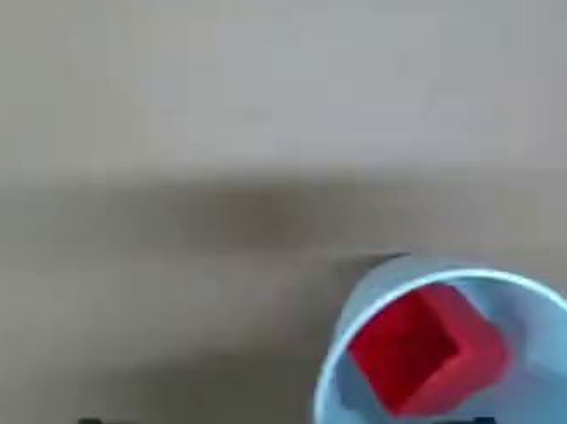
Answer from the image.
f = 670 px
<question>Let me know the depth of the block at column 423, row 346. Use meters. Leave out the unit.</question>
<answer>0.191</answer>
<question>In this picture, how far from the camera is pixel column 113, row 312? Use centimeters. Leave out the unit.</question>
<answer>24.7</answer>
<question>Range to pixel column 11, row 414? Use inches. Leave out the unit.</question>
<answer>9.9</answer>
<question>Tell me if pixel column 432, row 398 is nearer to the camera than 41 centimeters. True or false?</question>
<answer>True</answer>
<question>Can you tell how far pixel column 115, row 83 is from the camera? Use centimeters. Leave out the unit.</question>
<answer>23.9</answer>
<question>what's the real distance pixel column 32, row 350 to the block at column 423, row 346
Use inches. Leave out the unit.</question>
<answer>5.7</answer>
